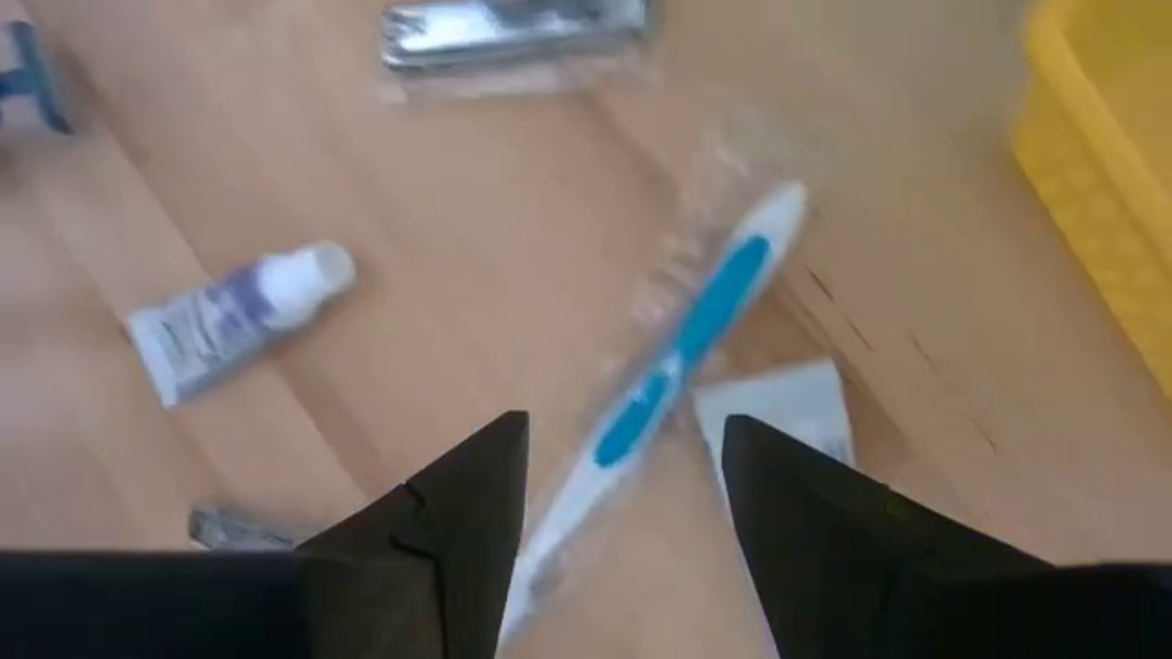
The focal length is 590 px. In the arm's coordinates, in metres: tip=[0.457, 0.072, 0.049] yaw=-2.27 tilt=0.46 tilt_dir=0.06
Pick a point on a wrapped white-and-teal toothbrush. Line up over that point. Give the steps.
Wrapped white-and-teal toothbrush: at (682, 357)
Where the gripper would land: (683, 396)
Gap right in the picture ≈ 0.000 m
Gap up in the picture ≈ 0.011 m
Picture right, in the arm's axes = (cos(yaw), sin(yaw)) = (cos(-2.27), sin(-2.27)) = (-0.644, -0.765)
Picture up, in the arm's axes = (-sin(yaw), cos(yaw)) = (0.765, -0.644)
Move = gap right · picture right + gap up · picture up = 0.000 · (-0.644, -0.765) + 0.011 · (0.765, -0.644) = (0.008, -0.007) m
Target = tip + move = (0.457, 0.072) + (0.008, -0.007) = (0.465, 0.065) m
Length of the move = √(0.008² + (-0.007)²) = 0.011 m
Already lined up (within 0.02 m)? 0.011 < 0.02, so yes
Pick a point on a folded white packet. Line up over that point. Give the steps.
Folded white packet: at (779, 407)
Where the gripper would land: (683, 396)
Gap right in the picture ≈ 0.025 m
Gap up in the picture ≈ -0.001 m
Picture right, in the arm's axes = (cos(yaw), sin(yaw)) = (cos(-2.27), sin(-2.27)) = (-0.644, -0.765)
Picture up, in the arm's axes = (-sin(yaw), cos(yaw)) = (0.765, -0.644)
Move = gap right · picture right + gap up · picture up = 0.025 · (-0.644, -0.765) + (-0.001) · (0.765, -0.644) = (-0.017, -0.018) m
Target = tip + move = (0.457, 0.072) + (-0.017, -0.018) = (0.440, 0.054) m
Length of the move = √((-0.017)² + (-0.018)²) = 0.025 m
Already lined up (within 0.02 m)? 0.025 ≥ 0.02, so no
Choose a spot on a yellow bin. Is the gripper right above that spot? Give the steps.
Yellow bin: at (1108, 165)
Where the gripper would land: (683, 396)
Gap right in the picture ≈ 0.078 m
Gap up in the picture ≈ 0.049 m
Picture right, in the arm's axes = (cos(yaw), sin(yaw)) = (cos(-2.27), sin(-2.27)) = (-0.644, -0.765)
Picture up, in the arm's axes = (-sin(yaw), cos(yaw)) = (0.765, -0.644)
Move = gap right · picture right + gap up · picture up = 0.078 · (-0.644, -0.765) + 0.049 · (0.765, -0.644) = (-0.013, -0.091) m
Target = tip + move = (0.457, 0.072) + (-0.013, -0.091) = (0.444, -0.019) m
Length of the move = √((-0.013)² + (-0.091)²) = 0.092 m
Lined up (within 0.02 m)? 0.092 ≥ 0.02, so no
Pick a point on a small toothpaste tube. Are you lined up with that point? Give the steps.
Small toothpaste tube: at (240, 315)
Where the gripper would land: (683, 396)
Gap right in the picture ≈ -0.137 m
Gap up in the picture ≈ 0.020 m
Picture right, in the arm's axes = (cos(yaw), sin(yaw)) = (cos(-2.27), sin(-2.27)) = (-0.644, -0.765)
Picture up, in the arm's axes = (-sin(yaw), cos(yaw)) = (0.765, -0.644)
Move = gap right · picture right + gap up · picture up = -0.137 · (-0.644, -0.765) + 0.020 · (0.765, -0.644) = (0.104, 0.092) m
Target = tip + move = (0.457, 0.072) + (0.104, 0.092) = (0.561, 0.164) m
Length of the move = √(0.104² + 0.092²) = 0.139 m
Lined up (within 0.02 m)? 0.139 ≥ 0.02, so no
